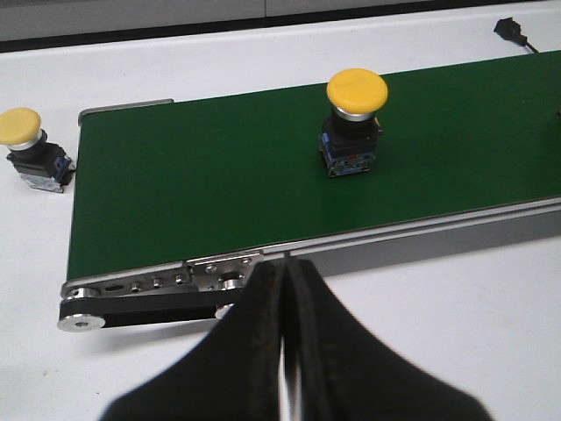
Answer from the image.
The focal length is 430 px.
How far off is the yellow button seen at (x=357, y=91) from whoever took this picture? Around 0.278 m.
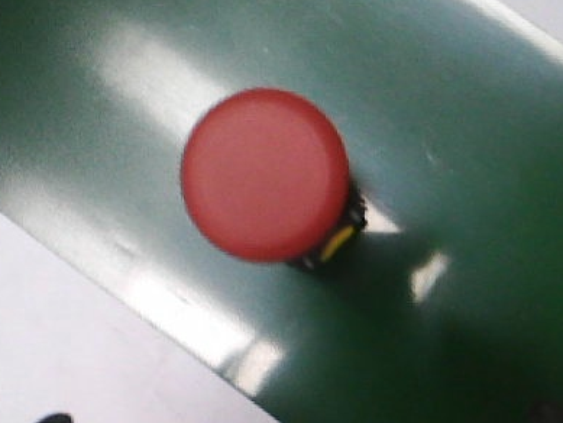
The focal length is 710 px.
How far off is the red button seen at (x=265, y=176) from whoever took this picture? Around 0.140 m.
